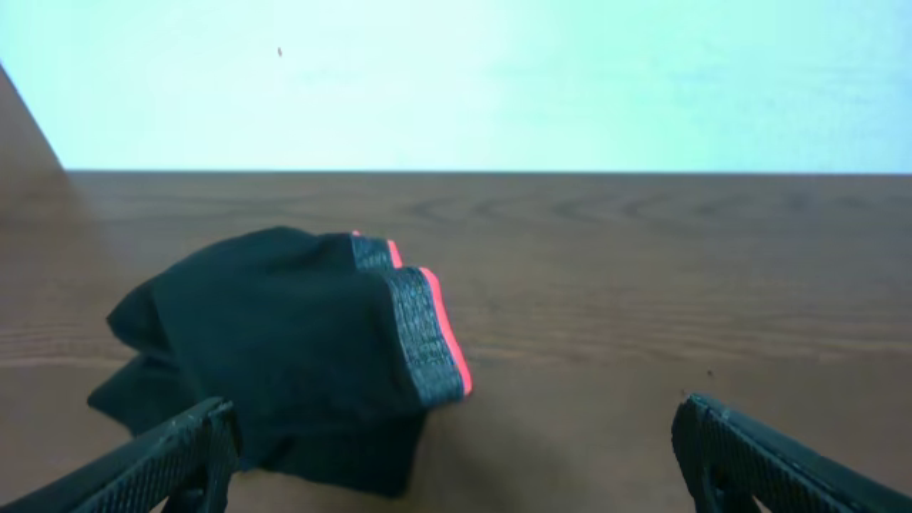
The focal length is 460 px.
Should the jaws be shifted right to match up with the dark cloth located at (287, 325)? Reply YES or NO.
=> NO
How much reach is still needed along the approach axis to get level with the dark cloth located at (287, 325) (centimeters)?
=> 19
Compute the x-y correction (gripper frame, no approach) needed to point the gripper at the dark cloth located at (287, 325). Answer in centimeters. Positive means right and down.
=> -12, 11
